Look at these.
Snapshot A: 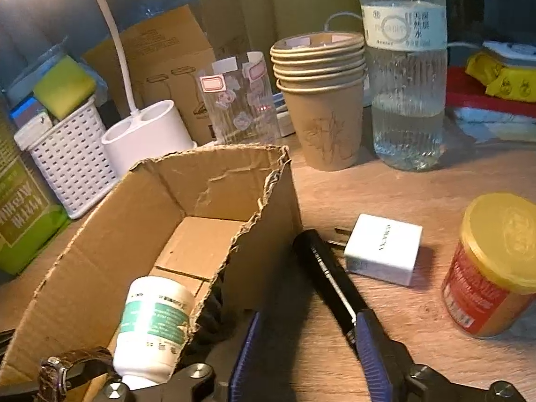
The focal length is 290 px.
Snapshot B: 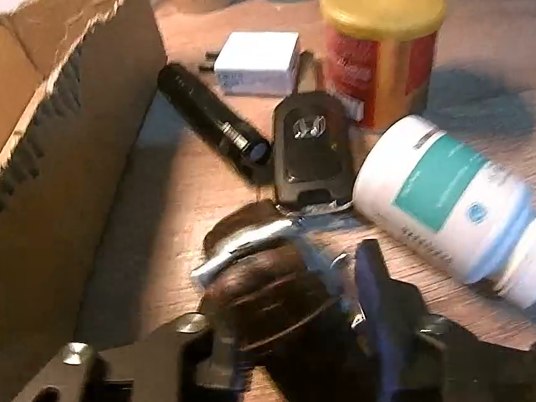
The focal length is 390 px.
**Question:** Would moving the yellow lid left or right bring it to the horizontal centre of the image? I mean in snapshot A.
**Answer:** Left

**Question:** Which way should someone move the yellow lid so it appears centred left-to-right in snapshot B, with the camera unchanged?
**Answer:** Left

